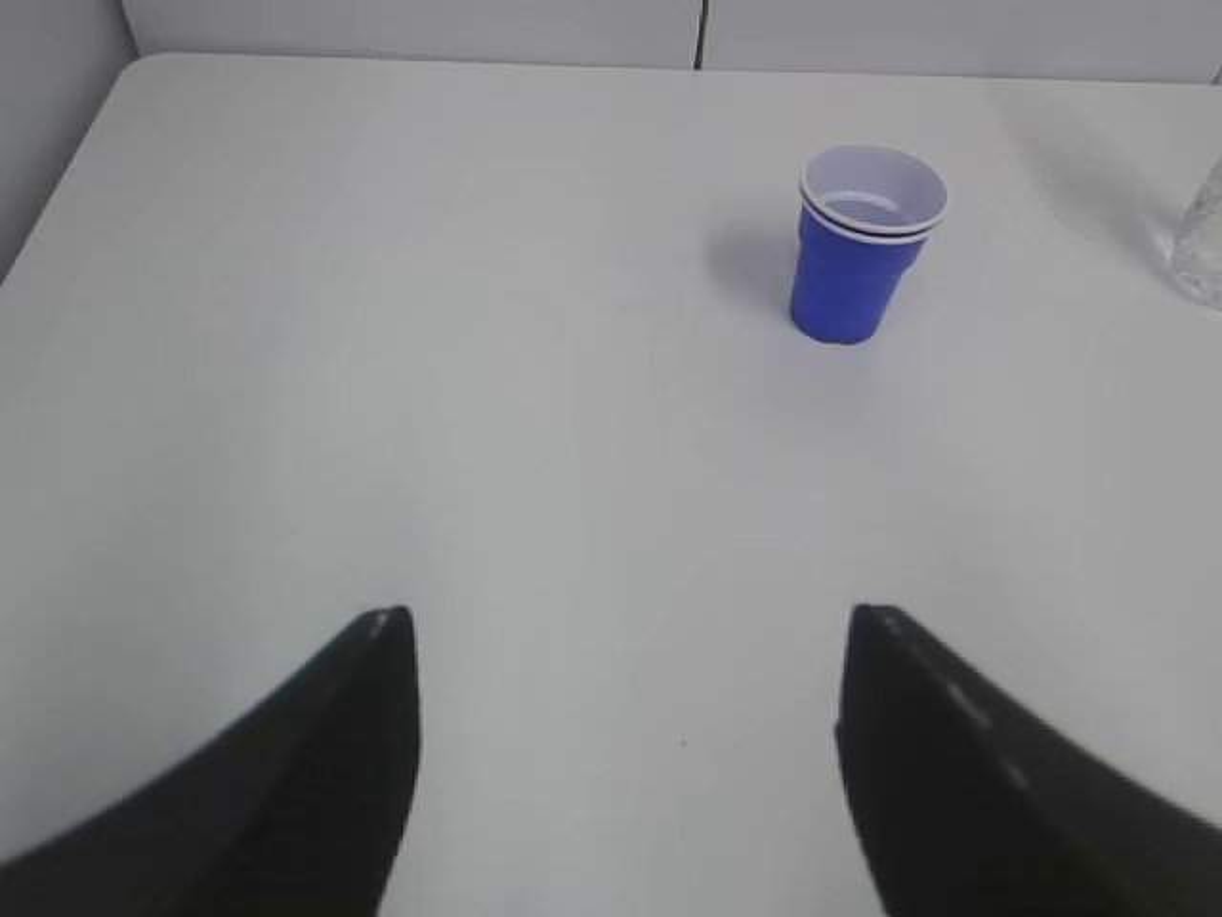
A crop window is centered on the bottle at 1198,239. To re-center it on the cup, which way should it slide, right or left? left
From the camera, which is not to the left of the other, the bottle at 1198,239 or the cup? the bottle
